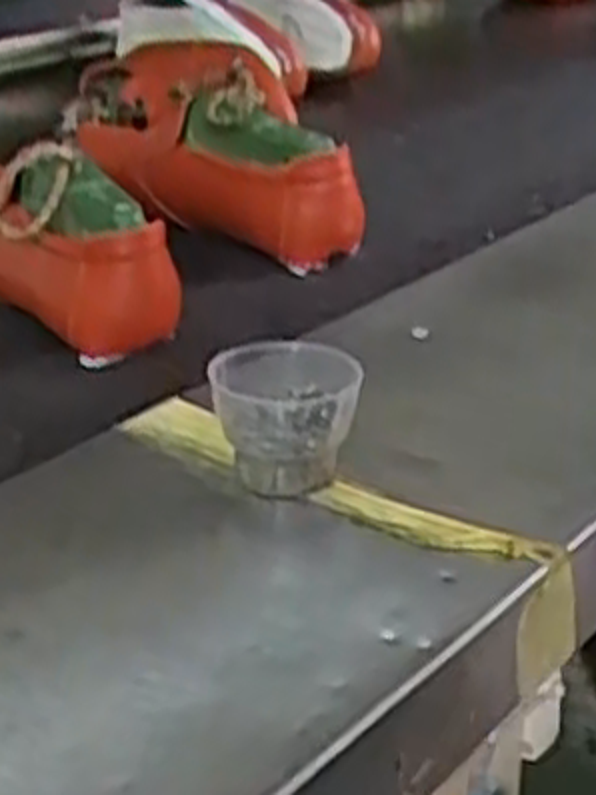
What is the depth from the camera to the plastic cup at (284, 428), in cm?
59.9
